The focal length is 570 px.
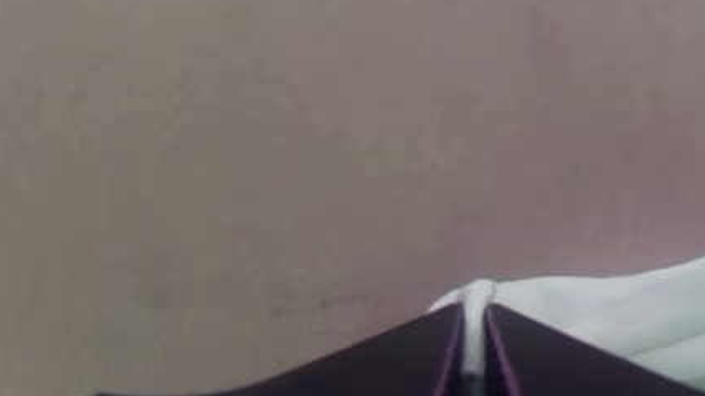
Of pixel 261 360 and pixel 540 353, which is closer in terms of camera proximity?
pixel 540 353

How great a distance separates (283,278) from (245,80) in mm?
51

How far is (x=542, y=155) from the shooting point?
0.474 feet

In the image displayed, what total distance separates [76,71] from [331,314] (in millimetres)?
94

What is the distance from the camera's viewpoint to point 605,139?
0.480 feet

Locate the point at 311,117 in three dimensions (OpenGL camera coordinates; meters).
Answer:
(-0.011, 0.020, -0.143)

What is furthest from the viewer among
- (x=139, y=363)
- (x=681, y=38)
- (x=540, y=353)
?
(x=681, y=38)

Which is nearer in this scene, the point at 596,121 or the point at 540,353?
the point at 540,353

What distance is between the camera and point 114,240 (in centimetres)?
13.6

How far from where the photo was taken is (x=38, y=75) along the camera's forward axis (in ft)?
0.46

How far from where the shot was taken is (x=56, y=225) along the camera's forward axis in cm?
13.5

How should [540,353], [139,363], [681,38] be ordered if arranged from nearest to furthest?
[540,353]
[139,363]
[681,38]

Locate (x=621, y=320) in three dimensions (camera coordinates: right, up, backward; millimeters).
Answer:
(69, -33, -135)

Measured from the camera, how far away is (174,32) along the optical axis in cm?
14.5

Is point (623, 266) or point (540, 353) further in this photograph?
point (623, 266)

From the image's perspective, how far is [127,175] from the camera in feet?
0.45

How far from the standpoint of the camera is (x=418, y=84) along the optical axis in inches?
5.74

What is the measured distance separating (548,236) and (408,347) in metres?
0.07

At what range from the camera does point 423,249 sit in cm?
13.9

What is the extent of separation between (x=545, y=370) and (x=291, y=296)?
0.265 ft

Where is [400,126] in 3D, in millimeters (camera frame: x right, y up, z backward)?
(12, 18, -144)

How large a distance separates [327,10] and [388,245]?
0.06 m

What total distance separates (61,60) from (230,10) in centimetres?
5.1
